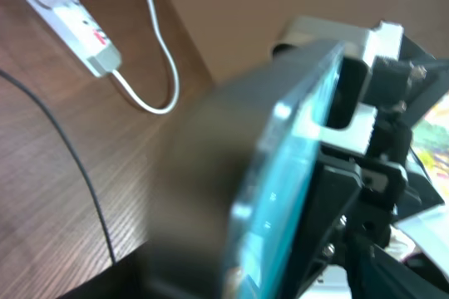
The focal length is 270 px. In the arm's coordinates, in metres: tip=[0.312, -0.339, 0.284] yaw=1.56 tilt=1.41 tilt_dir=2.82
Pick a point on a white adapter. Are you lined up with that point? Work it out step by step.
White adapter: pixel (64, 13)
Spot straight below the gripper: left of the image
Offset right in the image ≈ -0.088 m (measured in the arm's xy plane; from this camera angle, the point appears right of the landing spot)
Offset up in the image ≈ 0.340 m
Image right, in the arm's axes = (cos(yaw), sin(yaw)) = (cos(1.56), sin(1.56)) = (0.011, 1.000)
Image up, in the arm's axes = (-sin(yaw), cos(yaw)) = (-1.000, 0.011)
Move = offset right × image right + offset up × image up = -0.088 × (0.011, 1.000) + 0.340 × (-1.000, 0.011) = (-0.341, -0.084) m
Goal = tip + move = (0.312, -0.339) + (-0.341, -0.084) = (-0.029, -0.423) m
Distance to move = √((-0.341)² + (-0.084)²) = 0.351 m
Lined up (within 0.02 m)? 0.351 ≥ 0.02, so no
